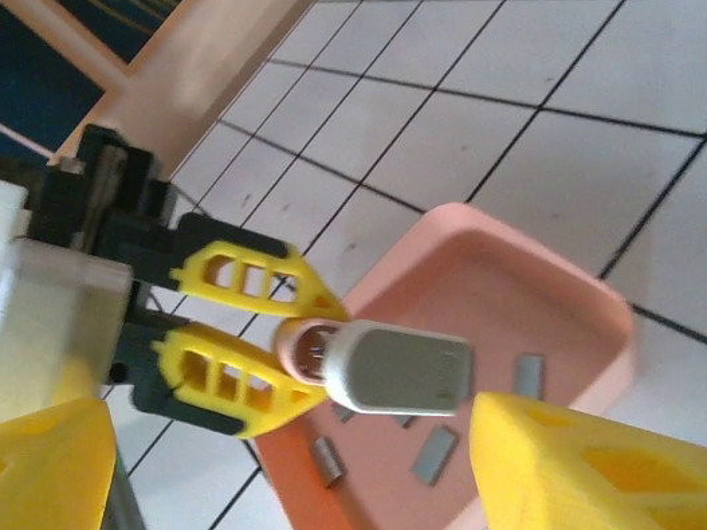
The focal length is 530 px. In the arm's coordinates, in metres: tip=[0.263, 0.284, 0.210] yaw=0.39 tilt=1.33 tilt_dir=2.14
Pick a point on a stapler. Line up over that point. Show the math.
Stapler: at (385, 366)
Spot straight below the gripper: below the picture
Gap right in the picture ≈ -0.009 m
Gap up in the picture ≈ 0.045 m
Picture right, in the arm's axes = (cos(yaw), sin(yaw)) = (cos(0.39), sin(0.39)) = (0.925, 0.380)
Picture up, in the arm's axes = (-sin(yaw), cos(yaw)) = (-0.380, 0.925)
Move = gap right × picture right + gap up × picture up = -0.009 × (0.925, 0.380) + 0.045 × (-0.380, 0.925) = (-0.025, 0.038) m
New position = tip + move = (0.263, 0.284) + (-0.025, 0.038) = (0.238, 0.322) m
Distance to move = √((-0.025)² + 0.038²) = 0.045 m
Lined up before the move (within 0.02 m)? 0.045 ≥ 0.02, so no
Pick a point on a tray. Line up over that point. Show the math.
Tray: at (600, 303)
Spot straight below the gripper: below the picture
Gap right in the picture ≈ 0.053 m
Gap up in the picture ≈ 0.107 m
Picture right, in the arm's axes = (cos(yaw), sin(yaw)) = (cos(0.39), sin(0.39)) = (0.925, 0.380)
Picture up, in the arm's axes = (-sin(yaw), cos(yaw)) = (-0.380, 0.925)
Move = gap right × picture right + gap up × picture up = 0.053 × (0.925, 0.380) + 0.107 × (-0.380, 0.925) = (0.008, 0.119) m
New position = tip + move = (0.263, 0.284) + (0.008, 0.119) = (0.271, 0.403) m
Distance to move = √(0.008² + 0.119²) = 0.119 m
Lined up before the move (within 0.02 m)? 0.119 ≥ 0.02, so no
